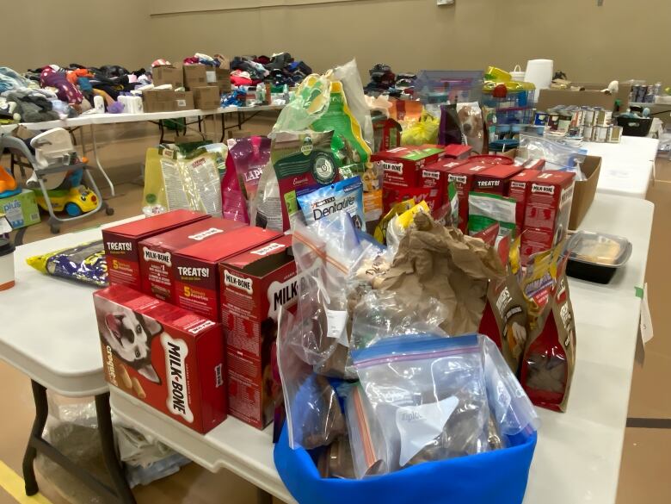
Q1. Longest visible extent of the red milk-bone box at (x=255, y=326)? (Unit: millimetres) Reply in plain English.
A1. The maximum extent of the red milk-bone box at (x=255, y=326) is roughly 254 millimetres.

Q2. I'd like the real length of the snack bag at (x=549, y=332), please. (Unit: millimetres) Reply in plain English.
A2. From one end to the other, the snack bag at (x=549, y=332) is roughly 238 millimetres.

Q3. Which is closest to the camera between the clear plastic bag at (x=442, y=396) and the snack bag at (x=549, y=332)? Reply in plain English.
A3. Of the clear plastic bag at (x=442, y=396) and the snack bag at (x=549, y=332), the one in front from the camera's view is the clear plastic bag.

